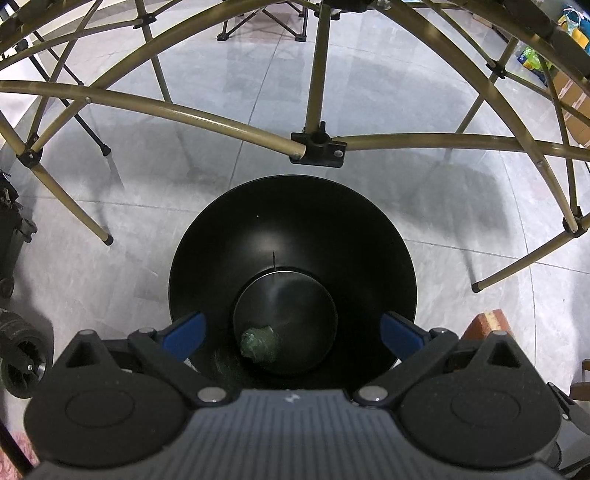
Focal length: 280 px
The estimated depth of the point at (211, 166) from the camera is 58.8 cm.
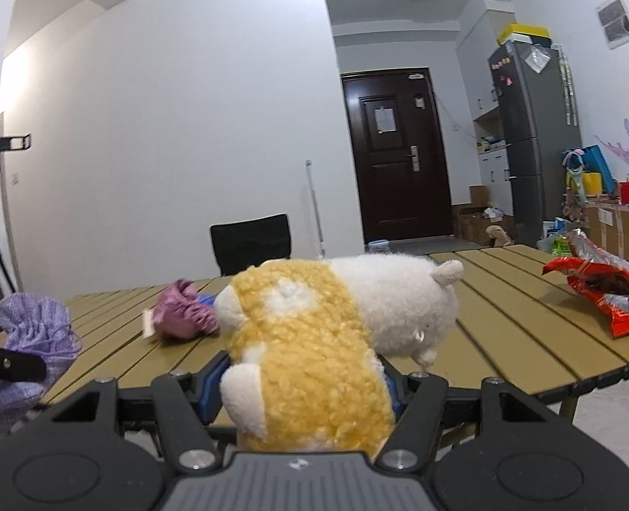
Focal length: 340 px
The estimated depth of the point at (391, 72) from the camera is 378.5 cm.
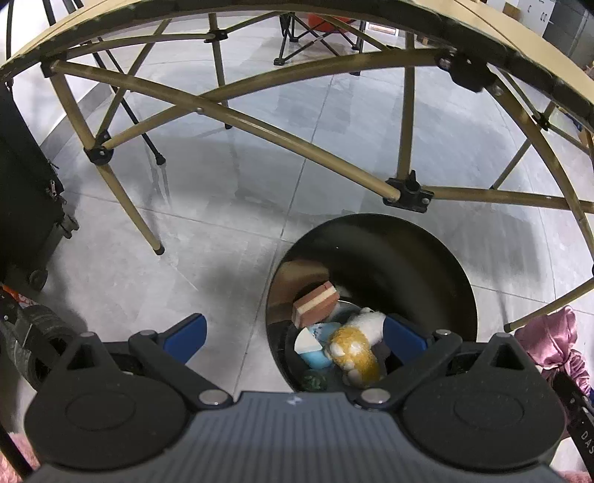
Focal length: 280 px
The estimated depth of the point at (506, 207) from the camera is 65.4 cm.
